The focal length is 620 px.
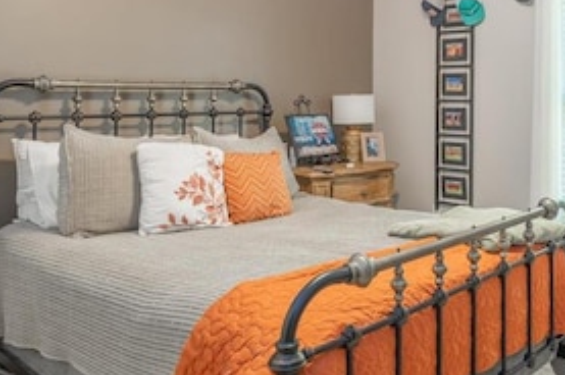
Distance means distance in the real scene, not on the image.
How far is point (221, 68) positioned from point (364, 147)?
115 centimetres

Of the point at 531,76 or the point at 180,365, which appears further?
the point at 531,76

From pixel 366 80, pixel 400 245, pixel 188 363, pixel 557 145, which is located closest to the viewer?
pixel 188 363

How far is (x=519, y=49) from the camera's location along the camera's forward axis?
382cm

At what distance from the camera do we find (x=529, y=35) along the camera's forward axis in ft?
12.3

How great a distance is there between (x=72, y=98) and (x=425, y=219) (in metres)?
1.91

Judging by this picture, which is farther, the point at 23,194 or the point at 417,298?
the point at 23,194

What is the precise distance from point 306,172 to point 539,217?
183 cm

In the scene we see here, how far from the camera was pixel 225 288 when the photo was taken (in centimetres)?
203

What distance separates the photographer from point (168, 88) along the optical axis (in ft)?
12.1

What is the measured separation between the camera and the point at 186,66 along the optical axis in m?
3.79

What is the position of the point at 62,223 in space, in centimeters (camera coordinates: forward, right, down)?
(286, -89, 13)

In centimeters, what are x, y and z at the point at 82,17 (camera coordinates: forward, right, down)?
(339, -101, -90)

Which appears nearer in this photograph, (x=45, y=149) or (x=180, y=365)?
(x=180, y=365)

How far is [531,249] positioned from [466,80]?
208cm

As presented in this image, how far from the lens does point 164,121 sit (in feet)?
12.3

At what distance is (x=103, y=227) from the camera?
2.88 metres

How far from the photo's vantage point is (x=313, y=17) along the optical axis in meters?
4.35

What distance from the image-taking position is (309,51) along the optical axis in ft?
14.3

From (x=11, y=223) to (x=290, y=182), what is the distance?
138cm

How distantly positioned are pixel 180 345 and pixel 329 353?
0.52m

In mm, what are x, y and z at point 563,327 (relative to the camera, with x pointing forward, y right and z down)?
(2484, 1162, 578)

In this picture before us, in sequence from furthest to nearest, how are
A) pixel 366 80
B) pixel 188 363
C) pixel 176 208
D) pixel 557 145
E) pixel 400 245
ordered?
pixel 366 80 > pixel 557 145 > pixel 176 208 > pixel 400 245 > pixel 188 363
